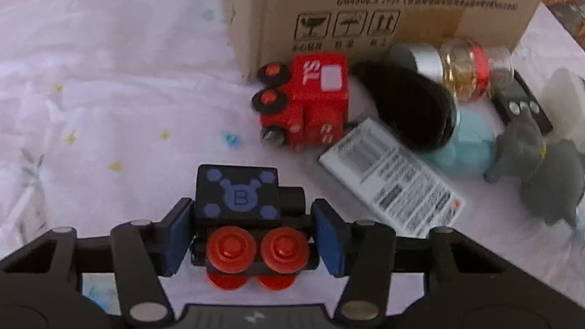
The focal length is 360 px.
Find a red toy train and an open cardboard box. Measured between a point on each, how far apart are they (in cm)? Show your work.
Red toy train: at (307, 101), depth: about 17.8 cm
Open cardboard box: at (379, 10), depth: about 19.5 cm
Gap across the image: about 7.3 cm
Depth gap = 19.5 - 17.8 = 1.7 cm
Straight-line distance = sqrt(gap across the image^2 + depth gap^2) = sqrt(7.3^2 + 1.7^2) = 7.5 cm
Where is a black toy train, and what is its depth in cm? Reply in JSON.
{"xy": [244, 207], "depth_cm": 13.4}
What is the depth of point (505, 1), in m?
0.21
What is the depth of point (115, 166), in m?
0.18
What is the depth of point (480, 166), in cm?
18.0
